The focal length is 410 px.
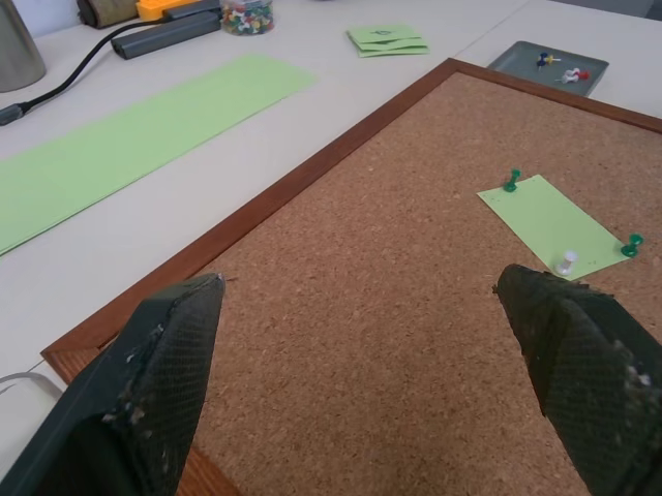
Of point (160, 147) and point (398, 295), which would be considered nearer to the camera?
point (398, 295)

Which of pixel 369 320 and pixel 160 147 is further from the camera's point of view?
pixel 160 147

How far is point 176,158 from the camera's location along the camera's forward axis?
301 mm

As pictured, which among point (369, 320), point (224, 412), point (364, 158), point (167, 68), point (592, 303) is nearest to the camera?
point (592, 303)

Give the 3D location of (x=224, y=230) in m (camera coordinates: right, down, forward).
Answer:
(-0.060, -0.011, 0.233)

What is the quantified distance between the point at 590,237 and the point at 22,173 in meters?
0.376

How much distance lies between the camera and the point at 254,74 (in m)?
0.397

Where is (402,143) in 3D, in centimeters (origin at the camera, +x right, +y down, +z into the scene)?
(5.2, -7.7, 29.6)

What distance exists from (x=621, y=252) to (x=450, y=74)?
0.734 feet

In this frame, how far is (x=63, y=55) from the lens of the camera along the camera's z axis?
16.91 inches

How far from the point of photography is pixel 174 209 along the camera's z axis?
0.860 ft

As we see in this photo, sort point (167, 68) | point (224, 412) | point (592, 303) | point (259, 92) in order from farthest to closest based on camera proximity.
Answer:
point (167, 68) > point (259, 92) > point (224, 412) > point (592, 303)

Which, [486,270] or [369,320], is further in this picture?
[486,270]

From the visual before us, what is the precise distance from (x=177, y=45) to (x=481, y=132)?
1.133 ft

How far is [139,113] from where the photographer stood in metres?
0.347

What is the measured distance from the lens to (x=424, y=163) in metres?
0.279

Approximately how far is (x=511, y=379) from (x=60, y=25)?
23.12 inches

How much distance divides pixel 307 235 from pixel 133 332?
168 mm

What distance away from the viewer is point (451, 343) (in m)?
0.186

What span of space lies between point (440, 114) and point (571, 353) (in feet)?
0.940

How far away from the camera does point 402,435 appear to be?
159 millimetres

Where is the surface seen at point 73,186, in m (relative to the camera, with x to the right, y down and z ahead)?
(-0.177, -0.044, 0.280)

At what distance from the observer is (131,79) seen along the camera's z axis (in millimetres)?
393
